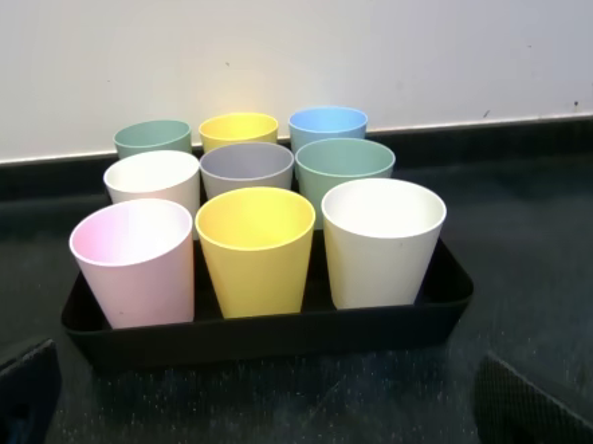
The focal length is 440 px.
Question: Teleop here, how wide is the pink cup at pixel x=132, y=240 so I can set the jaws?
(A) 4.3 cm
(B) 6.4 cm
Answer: (B) 6.4 cm

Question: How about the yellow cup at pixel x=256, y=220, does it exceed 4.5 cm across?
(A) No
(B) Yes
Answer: (B) Yes

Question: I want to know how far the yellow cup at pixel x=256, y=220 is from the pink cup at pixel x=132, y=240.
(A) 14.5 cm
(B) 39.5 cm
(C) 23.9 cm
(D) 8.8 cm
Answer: (D) 8.8 cm

